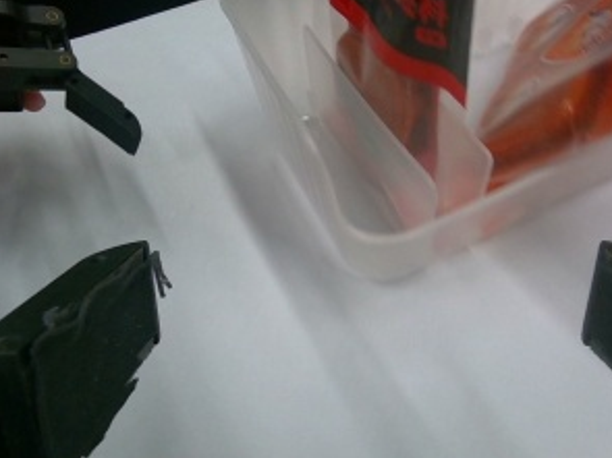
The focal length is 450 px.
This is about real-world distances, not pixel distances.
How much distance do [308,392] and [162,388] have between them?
64 mm

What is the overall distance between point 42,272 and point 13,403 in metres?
0.212

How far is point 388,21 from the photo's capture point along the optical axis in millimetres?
161

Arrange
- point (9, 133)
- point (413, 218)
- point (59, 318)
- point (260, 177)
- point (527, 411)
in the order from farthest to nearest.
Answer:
point (9, 133) → point (260, 177) → point (413, 218) → point (527, 411) → point (59, 318)

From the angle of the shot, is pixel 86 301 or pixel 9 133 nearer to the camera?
pixel 86 301

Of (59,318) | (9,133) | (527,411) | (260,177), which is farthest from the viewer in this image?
(9,133)

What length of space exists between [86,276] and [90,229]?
0.200 metres

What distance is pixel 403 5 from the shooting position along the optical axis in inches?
5.94

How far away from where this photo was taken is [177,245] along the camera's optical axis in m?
0.243

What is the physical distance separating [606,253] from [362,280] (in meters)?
0.141

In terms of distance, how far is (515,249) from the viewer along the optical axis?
0.215m

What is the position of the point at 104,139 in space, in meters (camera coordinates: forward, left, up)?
(0.297, 0.129, 0.057)

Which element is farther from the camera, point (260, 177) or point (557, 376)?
point (260, 177)

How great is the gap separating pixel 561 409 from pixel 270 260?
0.144 m

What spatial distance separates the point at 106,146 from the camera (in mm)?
294

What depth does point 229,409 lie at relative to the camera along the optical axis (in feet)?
0.628

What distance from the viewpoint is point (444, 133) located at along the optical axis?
17.5 centimetres

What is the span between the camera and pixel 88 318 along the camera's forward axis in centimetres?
6.8

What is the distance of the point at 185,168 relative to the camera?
0.900ft

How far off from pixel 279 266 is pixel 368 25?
0.117 metres

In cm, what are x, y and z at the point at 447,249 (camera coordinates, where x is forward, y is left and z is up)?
(20.6, -6.6, -1.0)

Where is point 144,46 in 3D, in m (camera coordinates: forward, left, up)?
(0.356, 0.125, 0.142)

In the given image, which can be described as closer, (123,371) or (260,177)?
(123,371)
